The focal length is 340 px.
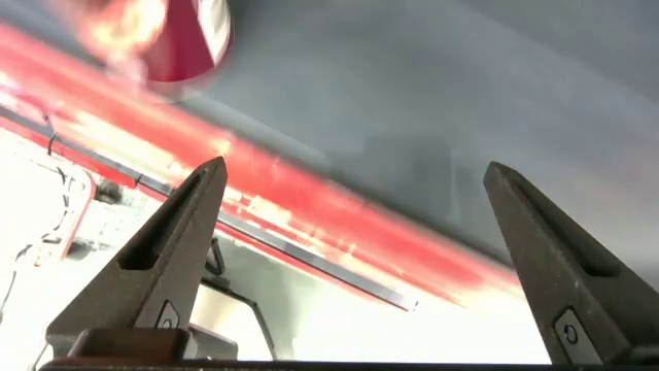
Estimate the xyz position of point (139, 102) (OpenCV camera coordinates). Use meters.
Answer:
(-0.102, -0.046, 0.179)

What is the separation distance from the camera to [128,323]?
6.6 centimetres

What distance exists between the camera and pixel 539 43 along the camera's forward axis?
225 mm

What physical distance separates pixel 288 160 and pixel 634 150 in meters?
0.217

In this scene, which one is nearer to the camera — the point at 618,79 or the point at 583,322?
the point at 583,322

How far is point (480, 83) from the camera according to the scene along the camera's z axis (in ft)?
0.690

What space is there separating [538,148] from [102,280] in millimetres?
224

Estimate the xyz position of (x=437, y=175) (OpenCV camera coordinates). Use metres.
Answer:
(0.060, -0.007, 0.190)

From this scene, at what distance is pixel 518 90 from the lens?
214 millimetres

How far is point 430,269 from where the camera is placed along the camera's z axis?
0.195m

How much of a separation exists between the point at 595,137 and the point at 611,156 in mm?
14

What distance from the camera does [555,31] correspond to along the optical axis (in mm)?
229

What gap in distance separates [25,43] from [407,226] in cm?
22.4

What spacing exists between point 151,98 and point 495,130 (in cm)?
19.7

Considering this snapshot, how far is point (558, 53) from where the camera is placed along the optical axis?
0.225 m

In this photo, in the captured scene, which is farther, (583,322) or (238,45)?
(238,45)

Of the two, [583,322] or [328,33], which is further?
[328,33]

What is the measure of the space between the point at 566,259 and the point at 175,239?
0.096 m

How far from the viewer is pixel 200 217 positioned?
0.101m

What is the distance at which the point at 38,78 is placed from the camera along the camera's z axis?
0.185m

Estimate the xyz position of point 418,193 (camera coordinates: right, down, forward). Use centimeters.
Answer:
(4.8, 0.3, 18.5)
